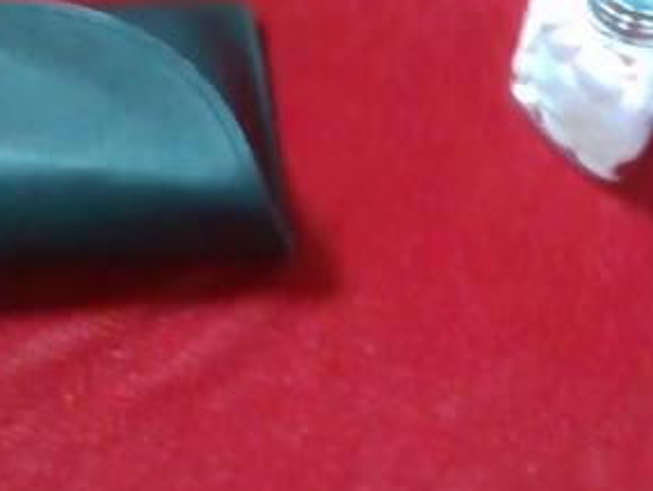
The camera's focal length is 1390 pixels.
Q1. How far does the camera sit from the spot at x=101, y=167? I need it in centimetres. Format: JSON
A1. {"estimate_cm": 32.6}

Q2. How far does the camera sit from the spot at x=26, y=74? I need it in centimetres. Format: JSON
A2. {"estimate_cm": 33.4}

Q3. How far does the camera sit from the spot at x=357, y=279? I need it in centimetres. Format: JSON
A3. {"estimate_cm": 35.5}

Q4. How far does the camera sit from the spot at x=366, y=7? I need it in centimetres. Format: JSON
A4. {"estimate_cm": 37.6}

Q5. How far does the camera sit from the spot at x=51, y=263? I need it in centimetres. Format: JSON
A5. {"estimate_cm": 34.7}

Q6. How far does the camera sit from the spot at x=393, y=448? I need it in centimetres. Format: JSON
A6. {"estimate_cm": 34.2}

